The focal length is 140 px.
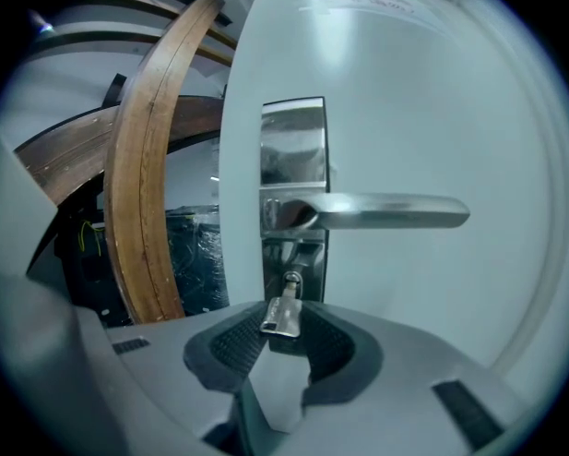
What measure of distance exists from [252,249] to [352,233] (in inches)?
4.15

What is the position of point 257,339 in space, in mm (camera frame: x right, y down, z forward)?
(-20, 85, 88)

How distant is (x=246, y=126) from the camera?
0.443 ft

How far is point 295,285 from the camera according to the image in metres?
0.133

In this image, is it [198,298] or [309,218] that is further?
[198,298]

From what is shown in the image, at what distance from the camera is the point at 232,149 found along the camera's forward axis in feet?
0.467

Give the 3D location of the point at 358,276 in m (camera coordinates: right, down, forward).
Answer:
(0.075, 0.049, 0.127)

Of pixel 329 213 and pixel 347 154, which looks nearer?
pixel 329 213

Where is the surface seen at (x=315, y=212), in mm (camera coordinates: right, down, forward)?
(18, -9, 80)

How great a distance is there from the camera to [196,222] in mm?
675

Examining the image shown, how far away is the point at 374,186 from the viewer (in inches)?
4.45

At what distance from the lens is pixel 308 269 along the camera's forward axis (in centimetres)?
13.2

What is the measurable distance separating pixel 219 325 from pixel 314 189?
0.121 m

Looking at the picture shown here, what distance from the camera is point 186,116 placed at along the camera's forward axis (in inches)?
18.46

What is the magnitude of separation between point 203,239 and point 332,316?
79.0cm

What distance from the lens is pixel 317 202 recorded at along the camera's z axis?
8.1 centimetres

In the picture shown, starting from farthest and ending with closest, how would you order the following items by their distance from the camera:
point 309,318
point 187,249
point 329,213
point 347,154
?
point 187,249, point 347,154, point 309,318, point 329,213

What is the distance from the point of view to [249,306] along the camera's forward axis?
9.7cm

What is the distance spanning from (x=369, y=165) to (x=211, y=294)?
3.111ft

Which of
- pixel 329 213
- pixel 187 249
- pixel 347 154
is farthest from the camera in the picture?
pixel 187 249

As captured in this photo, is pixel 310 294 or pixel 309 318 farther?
pixel 310 294

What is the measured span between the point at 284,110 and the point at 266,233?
129 mm

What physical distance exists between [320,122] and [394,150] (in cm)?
7.6
